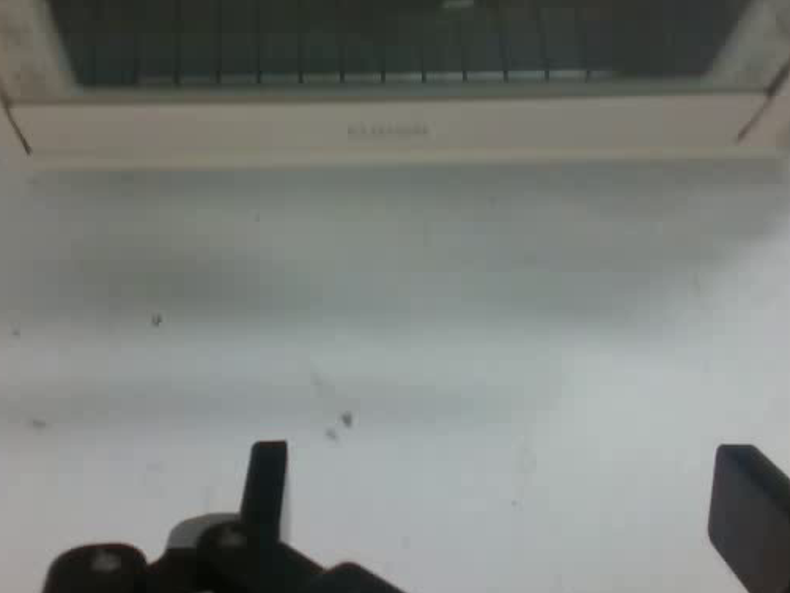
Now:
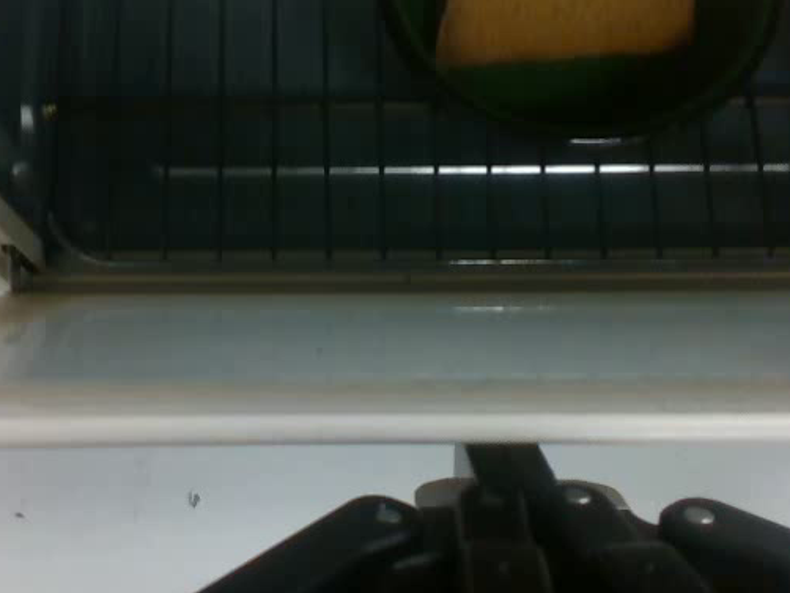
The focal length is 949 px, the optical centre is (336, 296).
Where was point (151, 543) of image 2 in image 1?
[122, 349]
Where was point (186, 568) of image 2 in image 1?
[149, 366]
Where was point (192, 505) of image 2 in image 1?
[156, 325]
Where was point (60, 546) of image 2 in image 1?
[49, 352]
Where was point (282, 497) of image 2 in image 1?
[226, 315]
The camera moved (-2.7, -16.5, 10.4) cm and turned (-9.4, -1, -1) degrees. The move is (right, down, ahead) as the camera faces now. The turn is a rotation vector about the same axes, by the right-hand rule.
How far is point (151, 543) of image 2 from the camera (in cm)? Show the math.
In image 1: (122, 349)
Lens distortion: small
Without the rotation = (122, 349) rotated by (9.4, 1, 1) degrees = (139, 189)
Disparity in y = 189 - 543 = -354 px
Pixels from centre = 189 - 296 = -107 px
Depth = (focal length × move down - pixels from centre × move ahead) / disparity = (949 × (-16.5) - (-107) × 10.4) / (-354) = (-15658.5 - (-1112.8)) / (-354) = -14545.7 / (-354) = 41.1 cm
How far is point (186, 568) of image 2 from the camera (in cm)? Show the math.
In image 1: (149, 366)
Lens distortion: small
Without the rotation = (149, 366) rotated by (9.4, 1, 1) degrees = (166, 207)
Disparity in y = 207 - 568 = -361 px
Pixels from centre = 207 - 296 = -89 px
Depth = (focal length × move down - pixels from centre × move ahead) / disparity = (949 × (-16.5) - (-89) × 10.4) / (-361) = (-15658.5 - (-925.6)) / (-361) = -14732.9 / (-361) = 40.8 cm
